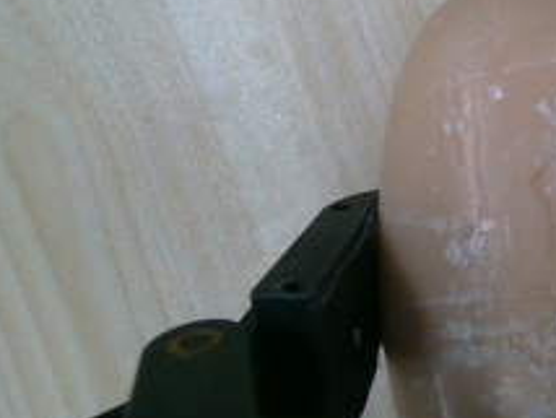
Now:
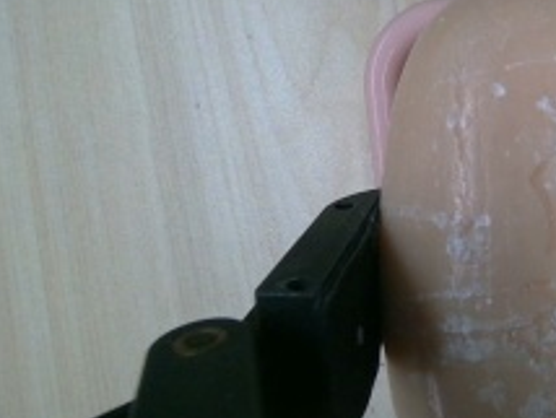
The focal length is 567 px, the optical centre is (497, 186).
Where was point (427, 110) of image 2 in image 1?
moved
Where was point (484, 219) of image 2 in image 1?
moved
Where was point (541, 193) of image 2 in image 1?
moved
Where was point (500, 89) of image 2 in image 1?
moved
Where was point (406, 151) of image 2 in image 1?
moved
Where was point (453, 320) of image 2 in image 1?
moved
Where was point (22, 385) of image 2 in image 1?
out of view
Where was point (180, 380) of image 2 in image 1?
on the gripper
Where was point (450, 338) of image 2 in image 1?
moved
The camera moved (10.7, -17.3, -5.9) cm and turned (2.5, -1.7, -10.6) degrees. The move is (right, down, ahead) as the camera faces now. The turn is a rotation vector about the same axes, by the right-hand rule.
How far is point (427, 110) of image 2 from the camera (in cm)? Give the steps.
Same point in image 1: it moved, so can't triangulate
Estimated depth ≈ 7.5 cm
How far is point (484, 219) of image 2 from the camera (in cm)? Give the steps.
Same point in image 1: it moved, so can't triangulate
Estimated depth ≈ 7.0 cm
